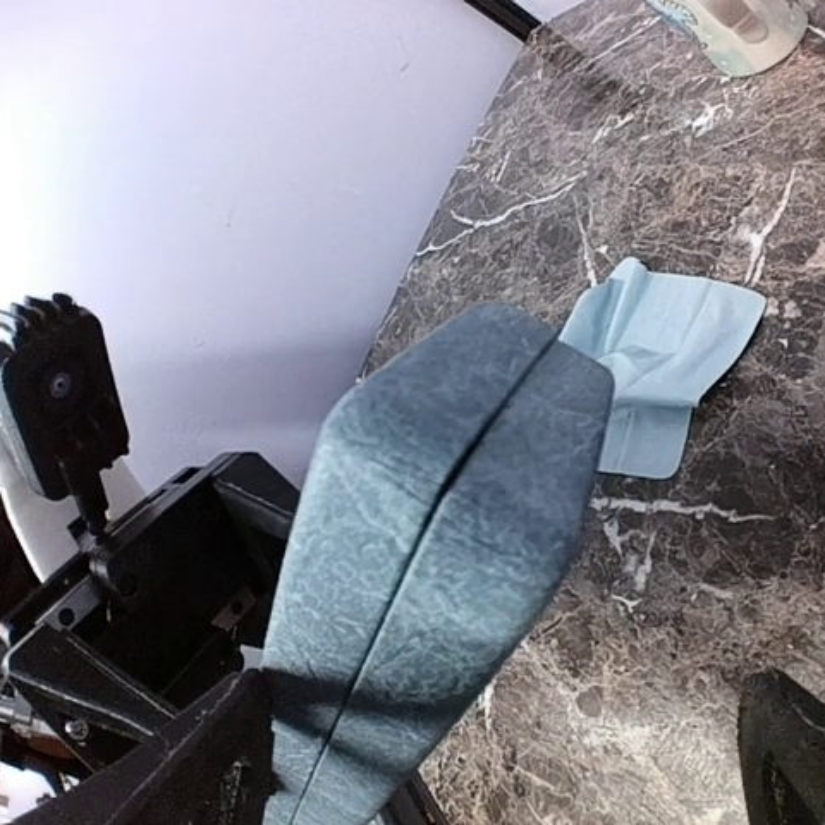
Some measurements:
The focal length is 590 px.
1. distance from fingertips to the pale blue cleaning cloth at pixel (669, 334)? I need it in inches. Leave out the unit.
9.5
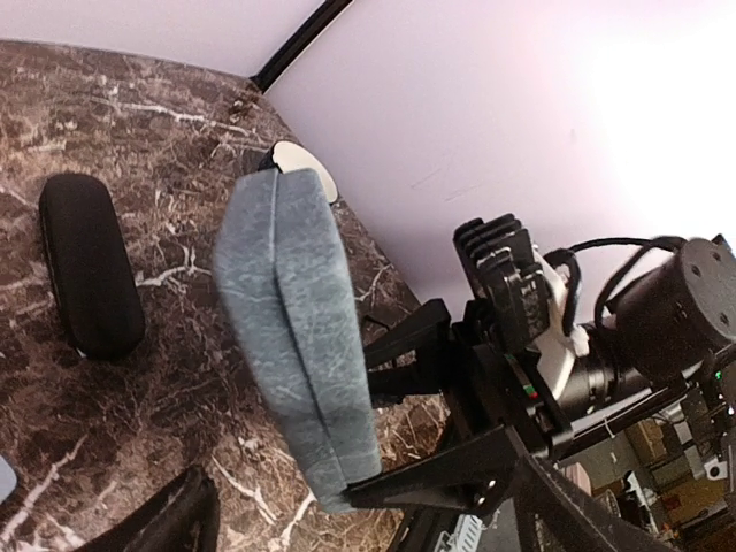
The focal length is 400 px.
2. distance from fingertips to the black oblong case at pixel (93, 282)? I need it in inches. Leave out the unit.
9.3
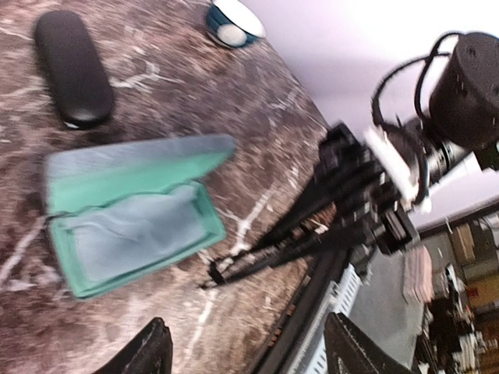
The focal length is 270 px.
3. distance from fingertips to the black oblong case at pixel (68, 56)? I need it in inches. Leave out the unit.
10.5
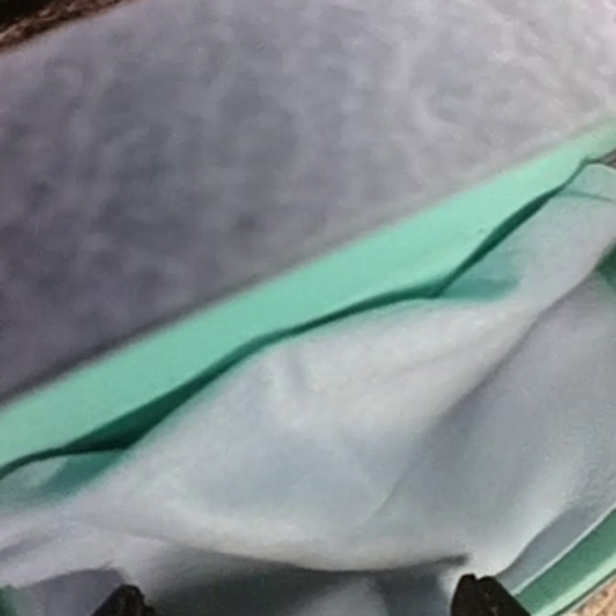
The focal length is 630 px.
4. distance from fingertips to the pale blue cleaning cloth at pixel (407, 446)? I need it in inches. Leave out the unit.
1.3
